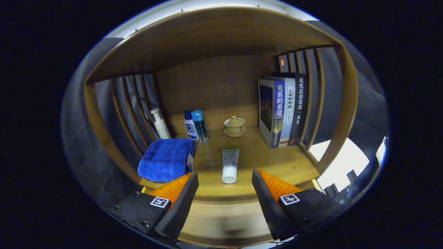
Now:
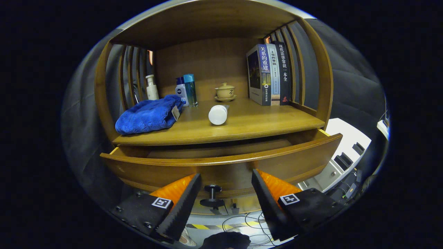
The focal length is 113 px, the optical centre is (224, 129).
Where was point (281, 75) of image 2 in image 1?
[294, 119]
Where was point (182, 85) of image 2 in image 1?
[191, 122]
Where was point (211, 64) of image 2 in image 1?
[219, 91]
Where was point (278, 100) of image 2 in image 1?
[286, 142]
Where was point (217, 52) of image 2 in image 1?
[224, 77]
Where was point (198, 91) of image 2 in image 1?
[206, 121]
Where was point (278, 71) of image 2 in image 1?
[292, 114]
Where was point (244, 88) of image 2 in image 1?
[254, 116]
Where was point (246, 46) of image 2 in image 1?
[258, 68]
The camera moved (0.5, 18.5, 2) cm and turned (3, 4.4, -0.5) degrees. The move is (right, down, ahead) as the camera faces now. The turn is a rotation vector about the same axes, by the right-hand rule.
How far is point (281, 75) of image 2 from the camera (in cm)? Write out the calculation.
In image 1: (294, 119)
Lens distortion: too large to triangulate
Depth by eye: about 30.0 cm
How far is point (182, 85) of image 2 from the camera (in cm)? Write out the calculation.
In image 1: (191, 122)
Lens distortion: too large to triangulate
Depth by eye: about 40.3 cm
